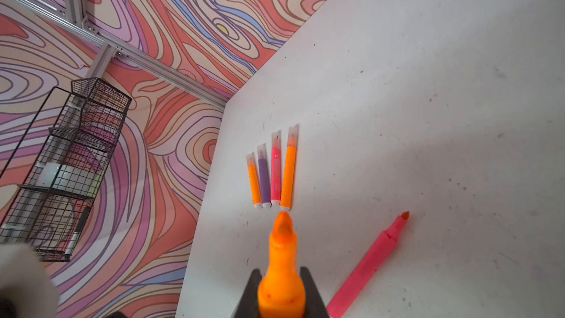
Picture this frame reflected across its horizontal center line. On which side of the pink pen @ (368, 265), right or left, does the uncapped orange pen @ (282, 285) land?

left

Someone behind the camera has a finger on the pink pen @ (368, 265). Should I tell them to slide it left or right to reach the uncapped orange pen @ (282, 285)?

left

Suppose a cable pulls the uncapped orange pen @ (282, 285) and the pink pen @ (368, 265) toward the lens at the same speed. Does the uncapped orange pen @ (282, 285) arrive first?

yes

